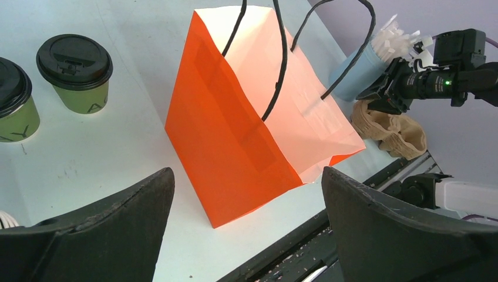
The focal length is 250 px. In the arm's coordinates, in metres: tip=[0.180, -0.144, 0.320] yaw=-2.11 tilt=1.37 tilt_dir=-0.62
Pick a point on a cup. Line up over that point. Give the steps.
Cup: at (19, 117)
Spot straight below the gripper: (175, 234)
Offset right in the image ≈ -0.222 m
Offset up in the image ≈ 0.121 m
Image right, in the arm's axes = (cos(yaw), sin(yaw)) = (cos(-2.11), sin(-2.11)) = (-0.513, -0.858)
Image up, in the arm's axes = (-sin(yaw), cos(yaw)) = (0.858, -0.513)
Move = offset right × image right + offset up × image up = -0.222 × (-0.513, -0.858) + 0.121 × (0.858, -0.513) = (0.218, 0.128) m
New position = tip + move = (0.180, -0.144) + (0.218, 0.128) = (0.398, -0.016) m
Distance to move = √(0.218² + 0.128²) = 0.253 m
Lined up before the move (within 0.02 m)? 0.253 ≥ 0.02, so no
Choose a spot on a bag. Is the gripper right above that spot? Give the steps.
Bag: at (249, 158)
Spot straight below the gripper: (175, 234)
Offset right in the image ≈ 0.043 m
Offset up in the image ≈ 0.055 m
Image right, in the arm's axes = (cos(yaw), sin(yaw)) = (cos(-2.11), sin(-2.11)) = (-0.513, -0.858)
Image up, in the arm's axes = (-sin(yaw), cos(yaw)) = (0.858, -0.513)
Move = offset right × image right + offset up × image up = 0.043 × (-0.513, -0.858) + 0.055 × (0.858, -0.513) = (0.025, -0.065) m
New position = tip + move = (0.180, -0.144) + (0.025, -0.065) = (0.205, -0.209) m
Distance to move = √(0.025² + (-0.065)²) = 0.070 m
Lined up (within 0.02 m)? 0.070 ≥ 0.02, so no
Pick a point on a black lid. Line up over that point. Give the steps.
Black lid: at (73, 59)
Spot straight below the gripper: (175, 234)
Offset right in the image ≈ -0.179 m
Offset up in the image ≈ 0.205 m
Image right, in the arm's axes = (cos(yaw), sin(yaw)) = (cos(-2.11), sin(-2.11)) = (-0.513, -0.858)
Image up, in the arm's axes = (-sin(yaw), cos(yaw)) = (0.858, -0.513)
Move = offset right × image right + offset up × image up = -0.179 × (-0.513, -0.858) + 0.205 × (0.858, -0.513) = (0.268, 0.048) m
New position = tip + move = (0.180, -0.144) + (0.268, 0.048) = (0.448, -0.096) m
Distance to move = √(0.268² + 0.048²) = 0.272 m
Lined up before the move (within 0.02 m)? 0.272 ≥ 0.02, so no
